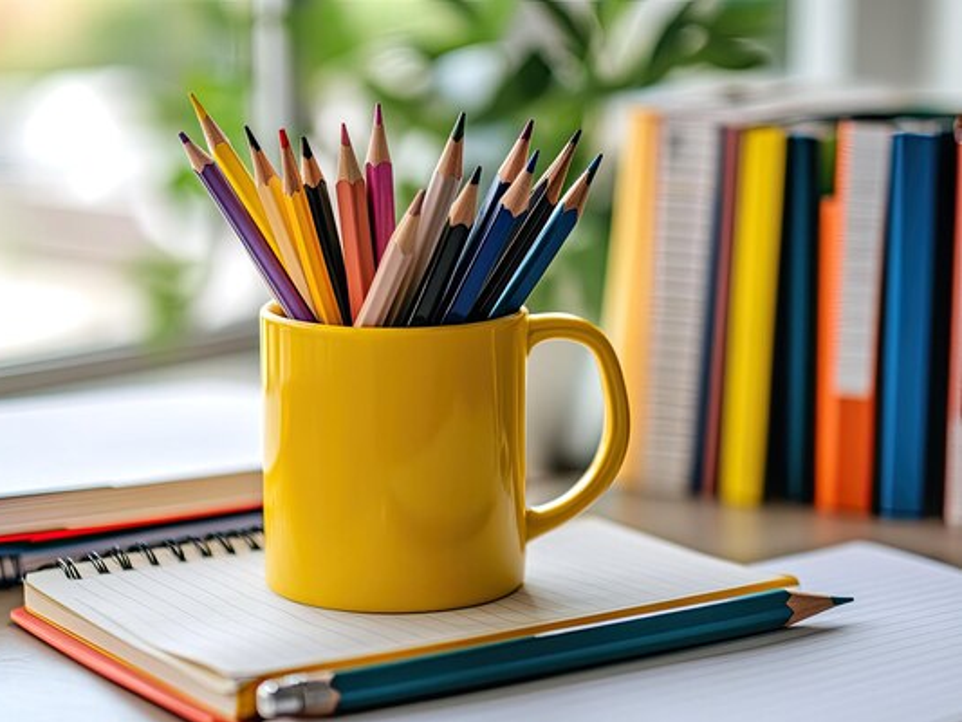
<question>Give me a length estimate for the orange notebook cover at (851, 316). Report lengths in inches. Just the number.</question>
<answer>7.9</answer>
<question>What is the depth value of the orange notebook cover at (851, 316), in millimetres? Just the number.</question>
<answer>1282</answer>
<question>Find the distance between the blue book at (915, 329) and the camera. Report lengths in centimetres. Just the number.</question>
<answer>126.5</answer>
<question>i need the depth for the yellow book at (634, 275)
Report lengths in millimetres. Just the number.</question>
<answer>1335</answer>
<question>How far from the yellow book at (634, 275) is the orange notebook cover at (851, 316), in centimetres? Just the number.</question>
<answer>12.2</answer>
